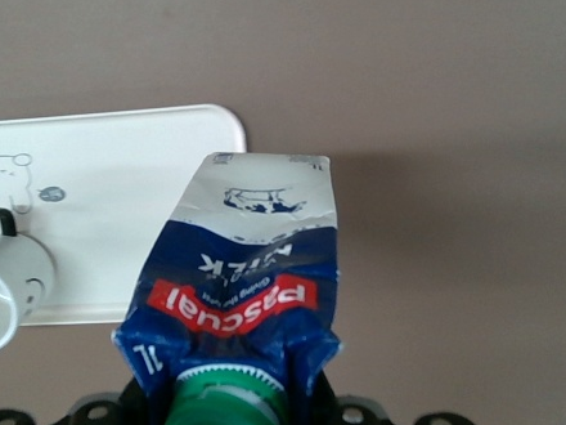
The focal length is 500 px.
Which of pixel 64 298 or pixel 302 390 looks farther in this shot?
pixel 64 298

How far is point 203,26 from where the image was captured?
1.473 feet

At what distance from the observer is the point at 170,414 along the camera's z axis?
12.9 cm

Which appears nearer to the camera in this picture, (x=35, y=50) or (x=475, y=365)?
(x=35, y=50)

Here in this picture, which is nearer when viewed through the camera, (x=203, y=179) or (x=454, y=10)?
(x=203, y=179)

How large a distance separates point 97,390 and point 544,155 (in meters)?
0.54

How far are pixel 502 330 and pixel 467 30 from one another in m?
0.31

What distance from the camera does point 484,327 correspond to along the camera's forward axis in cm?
53.2

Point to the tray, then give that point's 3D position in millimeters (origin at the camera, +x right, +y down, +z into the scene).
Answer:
[112,171], at (-170, -41, 491)

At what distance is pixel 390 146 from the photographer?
0.48 metres

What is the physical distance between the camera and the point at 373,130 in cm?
47.3

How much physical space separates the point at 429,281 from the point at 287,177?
315 mm

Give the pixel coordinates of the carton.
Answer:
(241, 267)

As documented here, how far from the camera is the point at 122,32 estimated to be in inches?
17.82

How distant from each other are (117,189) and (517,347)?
0.45 m

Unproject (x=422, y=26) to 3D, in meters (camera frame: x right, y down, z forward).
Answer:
(0.125, -0.168, 0.443)

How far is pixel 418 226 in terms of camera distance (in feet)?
1.64

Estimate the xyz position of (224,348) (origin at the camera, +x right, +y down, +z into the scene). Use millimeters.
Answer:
(-16, 37, 135)

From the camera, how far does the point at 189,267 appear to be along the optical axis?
17.2cm
